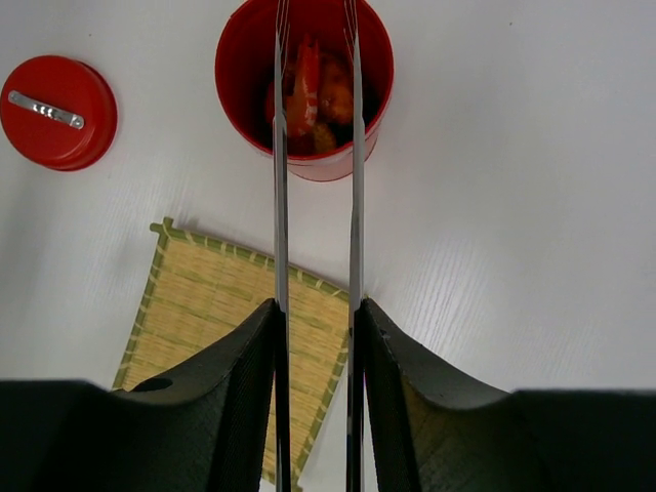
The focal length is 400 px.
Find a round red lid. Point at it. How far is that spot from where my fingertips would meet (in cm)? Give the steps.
Where the fingertips would meet: at (317, 304), depth: about 14.9 cm
Round red lid: at (57, 105), depth: about 37.5 cm
Forward = object depth - fingertip depth = 37.5 - 14.9 = 22.6 cm
Right of the fingertips: about -25.1 cm
Down from the fingertips: about -15.7 cm
Straight-line distance = sqrt(forward^2 + right^2 + down^2) = sqrt(22.6^2 + (-25.1)^2 + (-15.7)^2) = 37.2 cm
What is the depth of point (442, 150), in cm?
37.9
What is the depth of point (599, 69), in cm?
36.5
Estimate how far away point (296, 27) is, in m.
0.275
